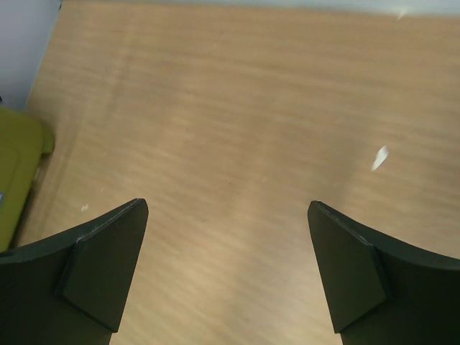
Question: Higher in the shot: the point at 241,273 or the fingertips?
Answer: The fingertips.

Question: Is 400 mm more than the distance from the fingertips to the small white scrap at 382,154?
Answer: Yes.

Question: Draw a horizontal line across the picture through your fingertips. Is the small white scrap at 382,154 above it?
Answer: Yes.

